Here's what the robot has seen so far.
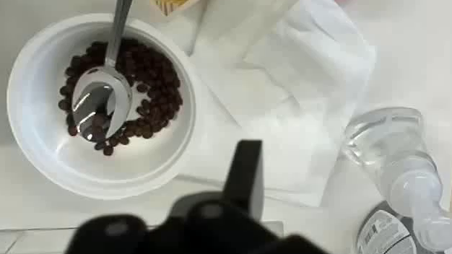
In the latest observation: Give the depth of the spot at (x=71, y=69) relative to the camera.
Depth: 49.2 cm.
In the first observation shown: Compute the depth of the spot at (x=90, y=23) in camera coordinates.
Around 44.9 cm.
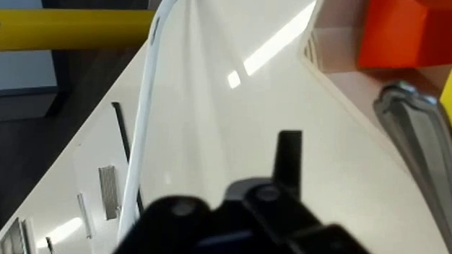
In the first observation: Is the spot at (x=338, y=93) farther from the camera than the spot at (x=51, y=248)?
Nope
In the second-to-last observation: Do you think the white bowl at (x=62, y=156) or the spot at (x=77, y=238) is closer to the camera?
Pretty sure it's the spot at (x=77, y=238).
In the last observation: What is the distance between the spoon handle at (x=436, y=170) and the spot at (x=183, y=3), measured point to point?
Just about 33.3 cm.
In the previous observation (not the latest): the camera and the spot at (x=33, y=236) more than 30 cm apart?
Yep
